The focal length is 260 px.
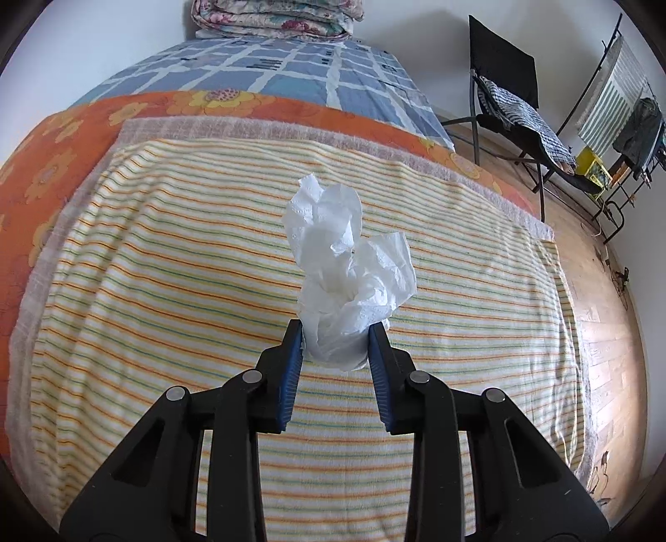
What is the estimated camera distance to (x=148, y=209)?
15.3cm

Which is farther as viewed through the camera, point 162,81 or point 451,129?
point 451,129

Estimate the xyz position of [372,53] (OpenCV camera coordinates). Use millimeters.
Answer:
(176, -962, 881)

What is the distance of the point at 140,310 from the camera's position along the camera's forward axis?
0.120 meters

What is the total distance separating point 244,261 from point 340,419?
0.111m

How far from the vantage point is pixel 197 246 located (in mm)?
152

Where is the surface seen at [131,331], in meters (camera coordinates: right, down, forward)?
(-0.119, 0.040, 0.112)

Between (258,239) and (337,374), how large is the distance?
100 mm

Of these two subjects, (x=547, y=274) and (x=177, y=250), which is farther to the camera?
(x=547, y=274)

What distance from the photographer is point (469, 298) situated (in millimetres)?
190

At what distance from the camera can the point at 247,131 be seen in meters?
0.227

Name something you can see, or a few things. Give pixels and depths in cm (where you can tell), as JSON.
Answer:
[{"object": "blue checked cover", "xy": [292, 71], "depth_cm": 47.4}, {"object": "orange flowered sheet", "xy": [53, 146]}, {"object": "wooden floor", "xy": [603, 292]}, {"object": "striped towel", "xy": [209, 271], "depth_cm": 14.6}]

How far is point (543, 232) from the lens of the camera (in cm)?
30.7

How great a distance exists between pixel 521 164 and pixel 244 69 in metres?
1.814

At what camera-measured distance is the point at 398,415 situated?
0.207 feet

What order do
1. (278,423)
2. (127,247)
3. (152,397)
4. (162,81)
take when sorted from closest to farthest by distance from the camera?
(278,423) → (152,397) → (127,247) → (162,81)

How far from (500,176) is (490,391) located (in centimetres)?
145.6

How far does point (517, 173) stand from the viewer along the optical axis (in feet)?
4.134
